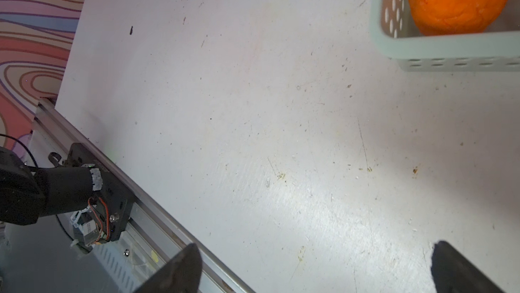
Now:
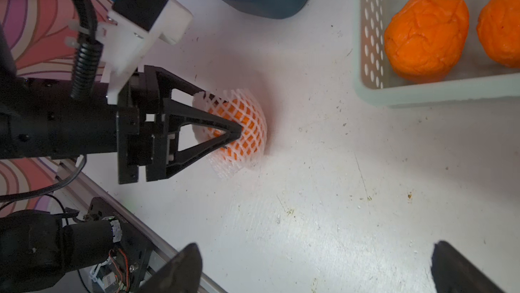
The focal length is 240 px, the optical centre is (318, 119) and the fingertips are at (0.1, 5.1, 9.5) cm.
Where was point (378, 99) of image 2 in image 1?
[396, 50]
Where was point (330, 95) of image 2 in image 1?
[335, 51]
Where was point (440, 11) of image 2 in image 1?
out of view
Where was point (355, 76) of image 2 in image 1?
[373, 22]
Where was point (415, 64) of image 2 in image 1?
[446, 15]
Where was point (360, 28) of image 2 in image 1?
out of view
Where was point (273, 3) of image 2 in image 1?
out of view
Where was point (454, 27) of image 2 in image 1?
out of view
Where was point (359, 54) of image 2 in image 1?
out of view
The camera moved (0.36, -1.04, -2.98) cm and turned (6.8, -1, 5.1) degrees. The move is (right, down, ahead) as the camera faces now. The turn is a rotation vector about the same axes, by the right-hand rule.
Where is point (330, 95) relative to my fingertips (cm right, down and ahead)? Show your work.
In image 1: (335, 51)
Lens distortion: small, but non-square pixels can throw off triangulation
Depth ≈ 27.7 cm
Right of the camera ≈ 1.3 cm
Down from the camera ≈ -2.5 cm
From the fingertips = (right, down, depth) − fingertips = (1.3, -2.5, 27.7) − (0.1, 5.1, 9.5) = (1.2, -7.6, 18.2) cm
Would the fingertips close on that exact spot? no
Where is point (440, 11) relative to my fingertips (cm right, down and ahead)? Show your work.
In image 1: out of view, so can't triangulate
Depth ≈ 18.0 cm
Right of the camera ≈ 9.1 cm
Down from the camera ≈ -7.5 cm
From the fingertips = (right, down, depth) − fingertips = (9.1, -7.5, 18.0) − (0.1, 5.1, 9.5) = (9.0, -12.6, 8.5) cm
Would the fingertips close on that exact spot? no
